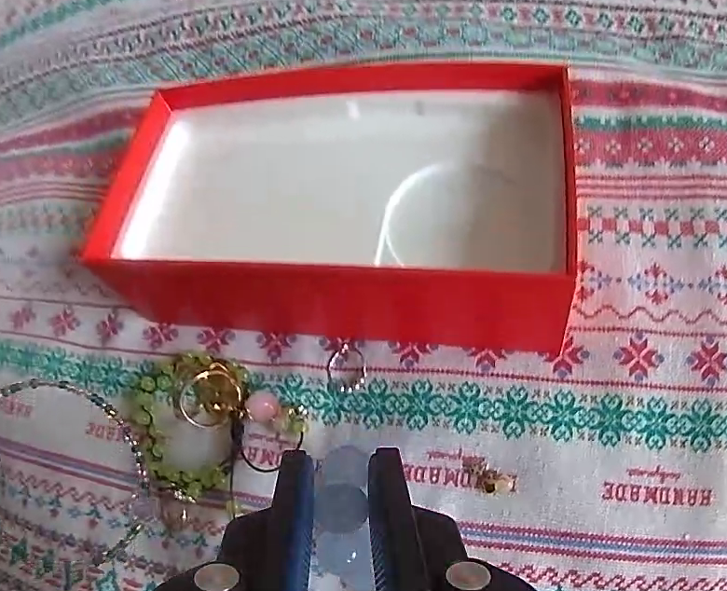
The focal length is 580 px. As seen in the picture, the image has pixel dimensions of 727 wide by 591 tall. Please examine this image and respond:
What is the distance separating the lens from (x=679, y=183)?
0.218 meters

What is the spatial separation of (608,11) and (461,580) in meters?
0.307

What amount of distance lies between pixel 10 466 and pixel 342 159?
0.206 meters

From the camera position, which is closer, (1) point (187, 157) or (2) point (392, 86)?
(2) point (392, 86)

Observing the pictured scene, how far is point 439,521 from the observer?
0.094 m

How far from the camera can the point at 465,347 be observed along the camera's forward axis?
0.699ft

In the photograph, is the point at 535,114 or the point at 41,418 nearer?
the point at 535,114

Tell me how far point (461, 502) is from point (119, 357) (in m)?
0.162

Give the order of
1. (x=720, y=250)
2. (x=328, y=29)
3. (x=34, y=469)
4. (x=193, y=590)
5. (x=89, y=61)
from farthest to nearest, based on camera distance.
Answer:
(x=89, y=61)
(x=328, y=29)
(x=34, y=469)
(x=720, y=250)
(x=193, y=590)

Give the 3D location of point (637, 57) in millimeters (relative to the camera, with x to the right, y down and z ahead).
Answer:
(139, -121, 249)

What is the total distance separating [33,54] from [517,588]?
46.1 cm

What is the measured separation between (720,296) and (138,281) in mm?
226

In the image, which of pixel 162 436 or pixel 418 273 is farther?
pixel 162 436

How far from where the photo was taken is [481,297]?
6.91 inches

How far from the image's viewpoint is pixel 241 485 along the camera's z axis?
0.682 feet

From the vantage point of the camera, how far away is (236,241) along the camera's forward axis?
0.705 ft

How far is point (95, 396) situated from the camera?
0.238 meters

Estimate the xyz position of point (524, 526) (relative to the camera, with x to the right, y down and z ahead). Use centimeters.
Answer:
(5.5, 7.7, 17.8)

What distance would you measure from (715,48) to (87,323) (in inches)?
13.86

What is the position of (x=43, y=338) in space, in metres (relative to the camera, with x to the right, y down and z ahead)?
(-0.158, 0.020, 0.253)

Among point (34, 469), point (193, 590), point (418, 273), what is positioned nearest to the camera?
point (193, 590)

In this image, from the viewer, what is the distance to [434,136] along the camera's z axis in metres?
0.214

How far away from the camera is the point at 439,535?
0.297ft
